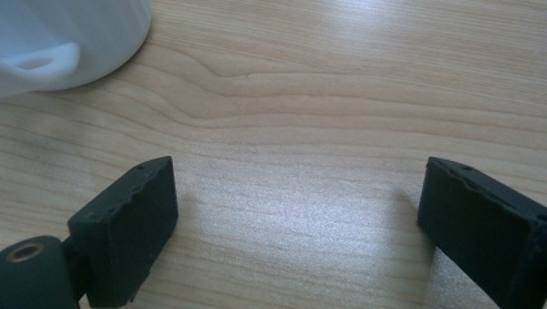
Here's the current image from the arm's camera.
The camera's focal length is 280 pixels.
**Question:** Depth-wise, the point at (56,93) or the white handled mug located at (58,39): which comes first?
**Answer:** the white handled mug located at (58,39)

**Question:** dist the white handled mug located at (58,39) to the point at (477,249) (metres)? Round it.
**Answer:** 0.15 metres

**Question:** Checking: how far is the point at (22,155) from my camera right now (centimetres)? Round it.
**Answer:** 11 centimetres

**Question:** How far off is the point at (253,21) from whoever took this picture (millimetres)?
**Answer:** 149 millimetres

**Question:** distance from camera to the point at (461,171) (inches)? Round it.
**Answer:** 3 inches

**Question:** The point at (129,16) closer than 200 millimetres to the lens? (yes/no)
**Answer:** yes

